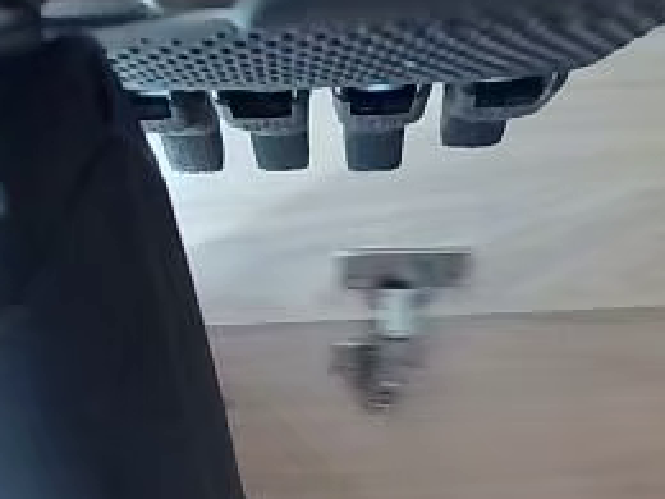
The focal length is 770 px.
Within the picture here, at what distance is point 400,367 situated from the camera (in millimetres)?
348

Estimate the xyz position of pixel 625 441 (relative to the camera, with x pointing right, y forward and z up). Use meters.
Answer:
(0.151, 0.407, -0.100)

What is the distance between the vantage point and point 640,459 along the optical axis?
419 mm

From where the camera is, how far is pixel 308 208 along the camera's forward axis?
28.9 centimetres

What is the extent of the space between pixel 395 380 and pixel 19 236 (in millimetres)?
311

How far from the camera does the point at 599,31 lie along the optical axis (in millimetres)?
69

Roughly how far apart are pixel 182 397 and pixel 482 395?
0.32 metres

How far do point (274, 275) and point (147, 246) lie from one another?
0.789 feet

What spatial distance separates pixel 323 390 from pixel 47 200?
30.7cm

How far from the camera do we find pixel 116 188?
6.3cm

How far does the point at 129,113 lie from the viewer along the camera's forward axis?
0.226ft

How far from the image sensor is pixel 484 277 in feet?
1.06

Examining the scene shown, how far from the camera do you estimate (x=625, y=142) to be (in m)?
0.29

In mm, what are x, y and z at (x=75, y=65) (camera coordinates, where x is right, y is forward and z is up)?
(-20, 60, 14)

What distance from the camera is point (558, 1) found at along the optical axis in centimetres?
6.2

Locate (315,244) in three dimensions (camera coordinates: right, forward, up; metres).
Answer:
(-0.006, 0.300, 0.002)
